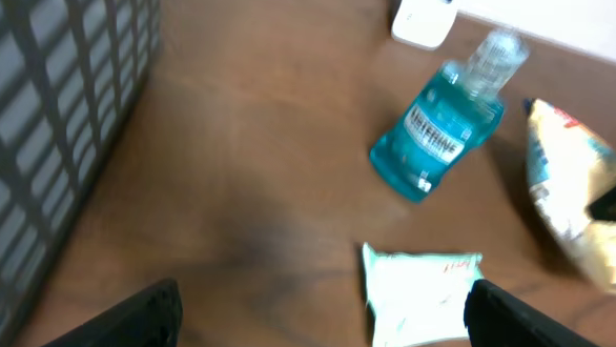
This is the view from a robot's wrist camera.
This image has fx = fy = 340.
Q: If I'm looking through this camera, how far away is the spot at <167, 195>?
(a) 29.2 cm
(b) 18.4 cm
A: (a)
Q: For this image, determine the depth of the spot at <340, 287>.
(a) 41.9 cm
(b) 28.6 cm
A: (b)
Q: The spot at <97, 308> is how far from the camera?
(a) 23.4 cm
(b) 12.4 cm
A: (a)
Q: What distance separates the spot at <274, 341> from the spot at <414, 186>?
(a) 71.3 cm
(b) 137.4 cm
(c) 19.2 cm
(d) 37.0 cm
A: (c)
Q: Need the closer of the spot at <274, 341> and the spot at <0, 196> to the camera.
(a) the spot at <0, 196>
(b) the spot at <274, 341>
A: (a)
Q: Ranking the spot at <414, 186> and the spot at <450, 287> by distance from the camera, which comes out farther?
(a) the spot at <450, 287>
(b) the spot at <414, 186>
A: (b)
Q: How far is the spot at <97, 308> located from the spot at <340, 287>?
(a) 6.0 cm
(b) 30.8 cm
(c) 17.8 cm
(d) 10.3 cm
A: (c)
